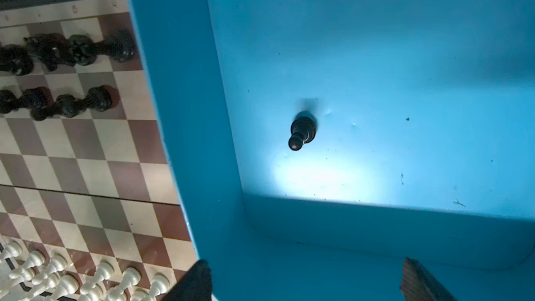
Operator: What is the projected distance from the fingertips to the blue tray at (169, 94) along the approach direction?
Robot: About 0.056m
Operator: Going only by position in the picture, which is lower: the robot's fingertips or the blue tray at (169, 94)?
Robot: The robot's fingertips
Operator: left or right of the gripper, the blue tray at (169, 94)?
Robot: Left
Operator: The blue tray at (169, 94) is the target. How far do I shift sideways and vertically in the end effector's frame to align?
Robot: Left: 0.062m, then up: 0.043m
